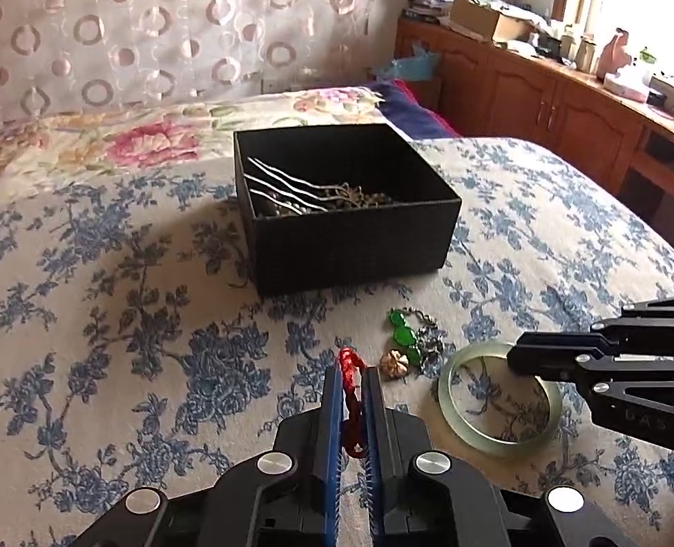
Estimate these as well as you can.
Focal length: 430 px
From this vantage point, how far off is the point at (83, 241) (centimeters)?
28.5

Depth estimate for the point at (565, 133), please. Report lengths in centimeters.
133.3

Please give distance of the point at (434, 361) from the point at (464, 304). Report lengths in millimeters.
54

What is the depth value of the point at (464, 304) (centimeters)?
26.4

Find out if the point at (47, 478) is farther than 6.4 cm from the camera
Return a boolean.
True

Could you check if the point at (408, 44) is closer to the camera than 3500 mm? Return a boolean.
True

